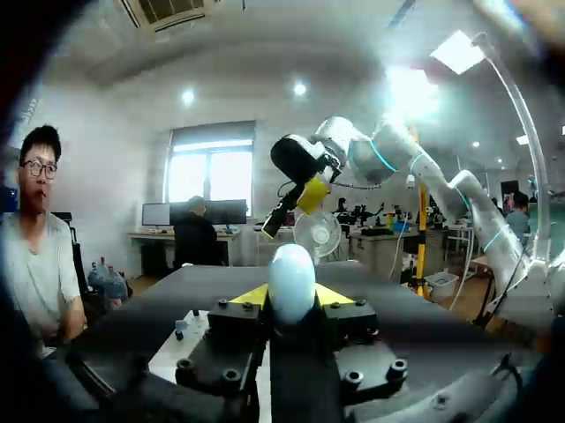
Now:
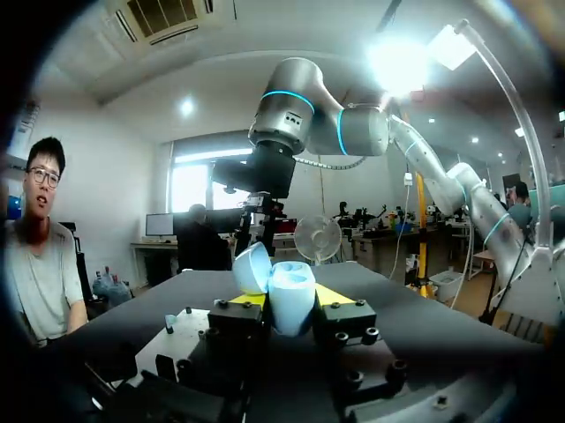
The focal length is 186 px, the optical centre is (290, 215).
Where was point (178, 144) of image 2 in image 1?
[178, 132]
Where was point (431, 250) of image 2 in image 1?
[428, 251]
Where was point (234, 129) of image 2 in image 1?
[235, 119]
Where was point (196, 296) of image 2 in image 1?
[199, 295]
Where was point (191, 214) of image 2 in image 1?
[189, 205]
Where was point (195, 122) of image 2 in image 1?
[196, 112]
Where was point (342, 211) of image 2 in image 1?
[341, 207]
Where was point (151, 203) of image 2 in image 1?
[148, 192]
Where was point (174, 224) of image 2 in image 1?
[171, 214]
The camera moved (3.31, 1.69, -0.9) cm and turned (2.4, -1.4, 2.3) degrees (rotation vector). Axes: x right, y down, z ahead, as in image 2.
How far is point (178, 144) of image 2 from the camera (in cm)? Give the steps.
Match in image 1: (178, 132)
Lens distortion: too large to triangulate
Depth by eye ≈ 272.0 cm
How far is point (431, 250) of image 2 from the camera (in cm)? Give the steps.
Match in image 1: (428, 251)
Lens distortion: too large to triangulate
Depth by eye ≈ 146.4 cm
